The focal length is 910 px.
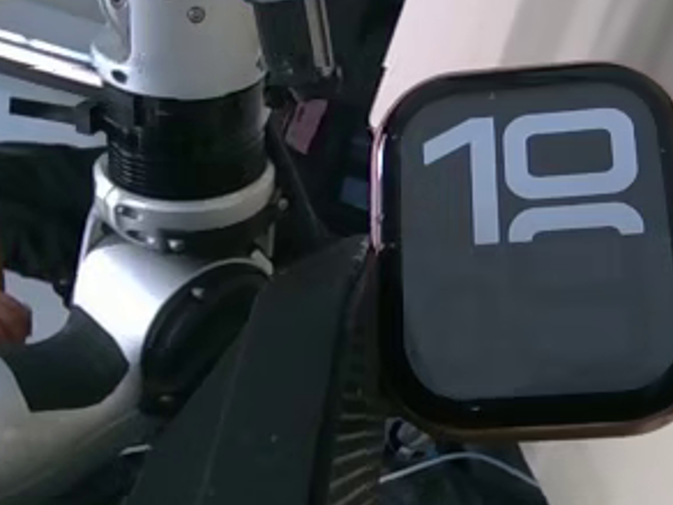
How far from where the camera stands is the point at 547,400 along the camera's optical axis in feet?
0.288

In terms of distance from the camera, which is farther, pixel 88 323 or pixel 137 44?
pixel 88 323

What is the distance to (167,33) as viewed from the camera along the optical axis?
0.283 meters

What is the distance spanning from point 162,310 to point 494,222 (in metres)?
0.255

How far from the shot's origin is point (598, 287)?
3.52 inches

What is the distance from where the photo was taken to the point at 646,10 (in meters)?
0.311

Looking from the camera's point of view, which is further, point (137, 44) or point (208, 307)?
point (208, 307)

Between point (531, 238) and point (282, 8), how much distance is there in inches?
5.07

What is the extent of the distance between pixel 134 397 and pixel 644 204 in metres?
0.279

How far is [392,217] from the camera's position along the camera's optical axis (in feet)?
0.327

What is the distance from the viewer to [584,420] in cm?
8.7

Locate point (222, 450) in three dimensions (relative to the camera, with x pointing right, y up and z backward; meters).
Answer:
(-0.008, -0.014, -0.067)

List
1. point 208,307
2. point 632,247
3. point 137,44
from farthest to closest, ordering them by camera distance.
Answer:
point 208,307 > point 137,44 > point 632,247

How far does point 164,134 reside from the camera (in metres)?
0.309

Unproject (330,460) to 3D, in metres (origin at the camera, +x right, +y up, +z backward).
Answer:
(0.000, -0.014, -0.066)

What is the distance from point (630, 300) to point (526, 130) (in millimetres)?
23

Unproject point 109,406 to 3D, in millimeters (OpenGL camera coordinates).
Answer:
(-79, -54, -338)

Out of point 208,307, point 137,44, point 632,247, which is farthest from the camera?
point 208,307

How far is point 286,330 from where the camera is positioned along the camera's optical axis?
81mm

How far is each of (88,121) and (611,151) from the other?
259mm

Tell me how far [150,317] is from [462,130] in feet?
0.832

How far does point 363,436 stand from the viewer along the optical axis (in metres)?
0.078
